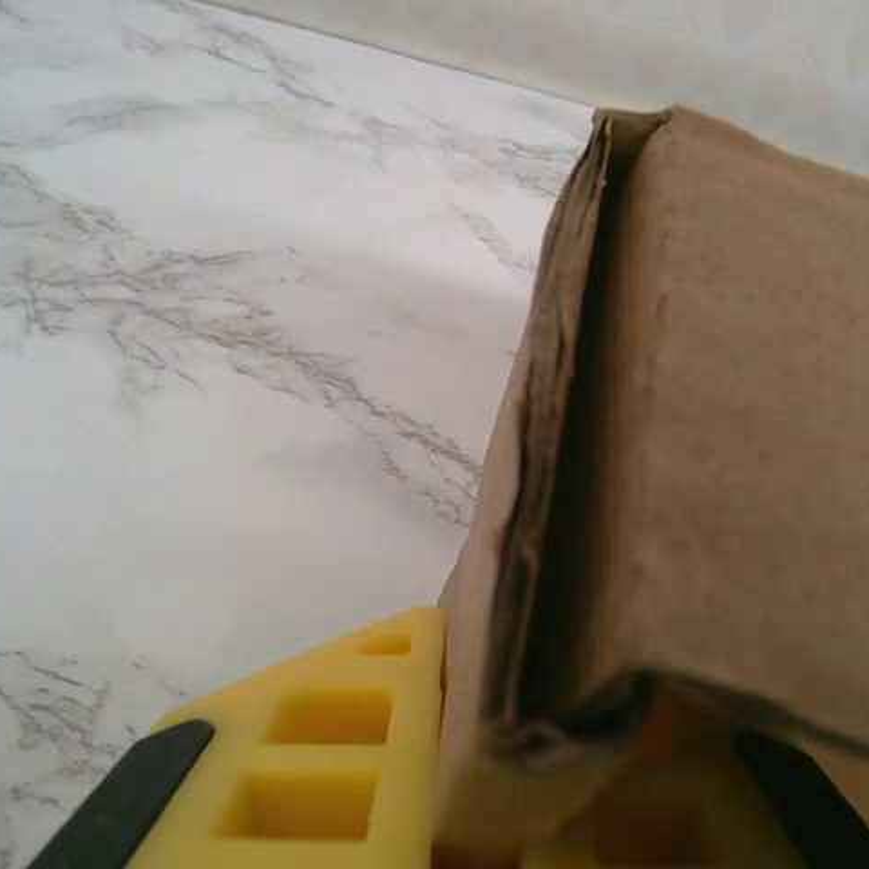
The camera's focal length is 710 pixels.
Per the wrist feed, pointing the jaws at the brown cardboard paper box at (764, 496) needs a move up.
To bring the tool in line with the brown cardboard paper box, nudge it right.
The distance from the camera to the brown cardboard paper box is six centimetres.
